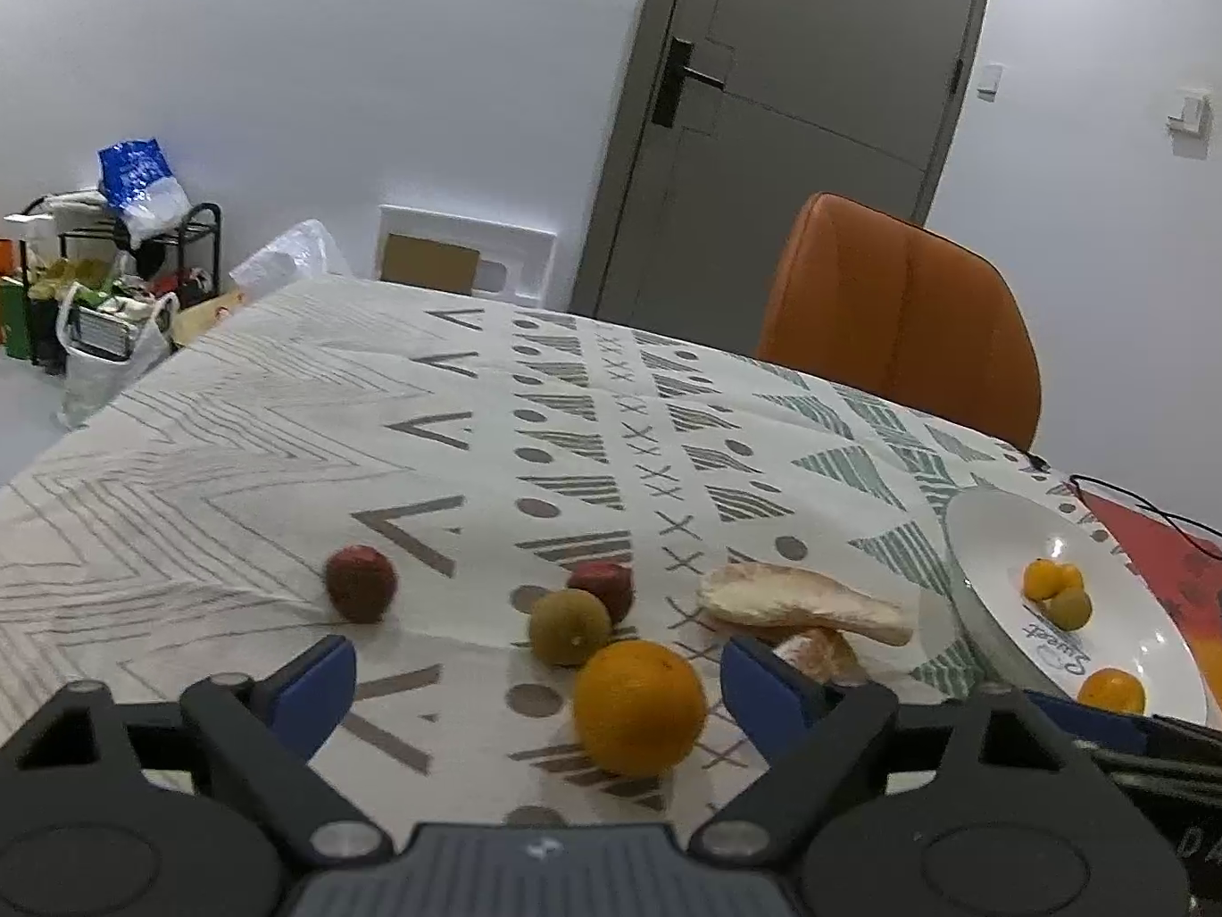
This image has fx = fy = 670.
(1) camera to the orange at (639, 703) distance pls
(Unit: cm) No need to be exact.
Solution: 18 cm
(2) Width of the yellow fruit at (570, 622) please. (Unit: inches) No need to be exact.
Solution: 1 in
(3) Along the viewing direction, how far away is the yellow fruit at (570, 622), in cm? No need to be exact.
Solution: 22 cm
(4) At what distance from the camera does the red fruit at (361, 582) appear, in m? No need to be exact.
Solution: 0.21 m
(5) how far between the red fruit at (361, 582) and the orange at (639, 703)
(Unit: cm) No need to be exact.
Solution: 10 cm
